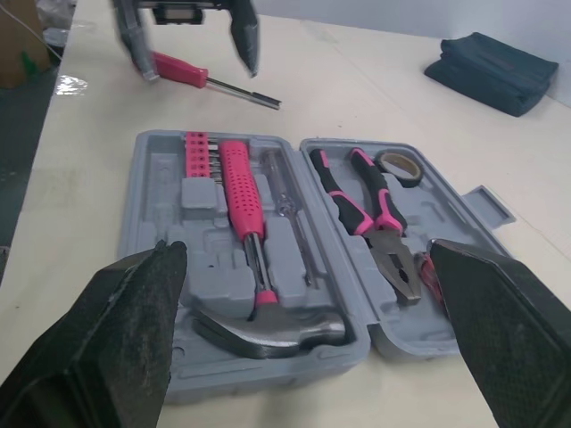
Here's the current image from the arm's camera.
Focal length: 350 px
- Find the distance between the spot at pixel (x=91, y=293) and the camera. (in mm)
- That's 65 millimeters.
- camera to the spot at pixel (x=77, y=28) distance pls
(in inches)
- About 17.1 inches.
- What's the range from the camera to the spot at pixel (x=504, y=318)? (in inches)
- Roughly 2.6 inches from the viewpoint.
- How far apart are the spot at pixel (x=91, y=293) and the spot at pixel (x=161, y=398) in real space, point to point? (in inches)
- 1.1 inches or so.
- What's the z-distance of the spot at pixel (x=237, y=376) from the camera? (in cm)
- 15.0 centimeters from the camera.
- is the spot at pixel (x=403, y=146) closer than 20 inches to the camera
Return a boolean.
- True
